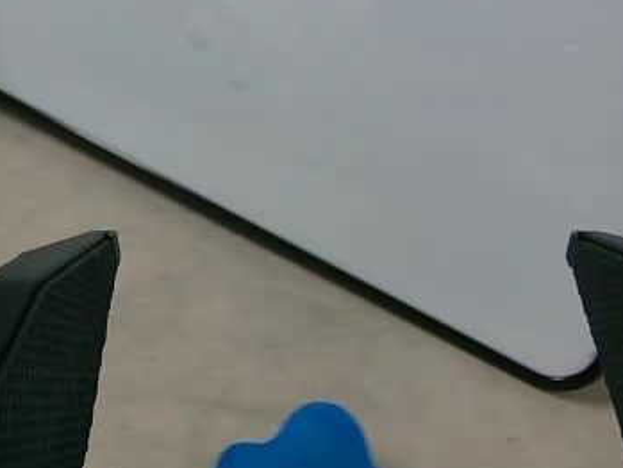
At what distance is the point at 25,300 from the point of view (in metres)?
0.073

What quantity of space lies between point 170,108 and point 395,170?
0.248 ft

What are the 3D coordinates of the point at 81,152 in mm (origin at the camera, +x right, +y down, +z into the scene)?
(-83, -29, 249)

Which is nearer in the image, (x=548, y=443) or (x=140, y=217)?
(x=548, y=443)

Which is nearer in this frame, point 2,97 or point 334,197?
point 334,197

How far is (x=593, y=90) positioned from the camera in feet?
0.556

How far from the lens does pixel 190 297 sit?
21.3 centimetres

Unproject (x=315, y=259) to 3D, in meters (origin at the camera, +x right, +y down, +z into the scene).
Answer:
(0.001, 0.008, 0.232)

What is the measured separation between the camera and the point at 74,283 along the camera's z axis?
0.083m

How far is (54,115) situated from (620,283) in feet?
0.678

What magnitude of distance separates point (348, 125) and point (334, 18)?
0.099 feet

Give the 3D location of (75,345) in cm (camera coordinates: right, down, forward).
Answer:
(-2.9, 1.3, 8.5)

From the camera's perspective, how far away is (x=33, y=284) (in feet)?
0.246

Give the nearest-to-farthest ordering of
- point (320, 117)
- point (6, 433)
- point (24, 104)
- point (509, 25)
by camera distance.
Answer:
1. point (6, 433)
2. point (509, 25)
3. point (320, 117)
4. point (24, 104)

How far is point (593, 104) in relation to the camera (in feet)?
0.561

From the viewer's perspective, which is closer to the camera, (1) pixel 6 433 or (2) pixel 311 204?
(1) pixel 6 433

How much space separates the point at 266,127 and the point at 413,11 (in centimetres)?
5.7

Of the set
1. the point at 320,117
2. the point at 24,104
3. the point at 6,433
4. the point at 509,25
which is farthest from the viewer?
the point at 24,104

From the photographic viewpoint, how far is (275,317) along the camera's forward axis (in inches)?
8.38

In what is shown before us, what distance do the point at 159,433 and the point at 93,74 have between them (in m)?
0.120

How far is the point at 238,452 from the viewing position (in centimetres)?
16.6

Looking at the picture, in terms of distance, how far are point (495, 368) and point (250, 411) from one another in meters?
0.074

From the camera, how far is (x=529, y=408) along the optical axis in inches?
8.07
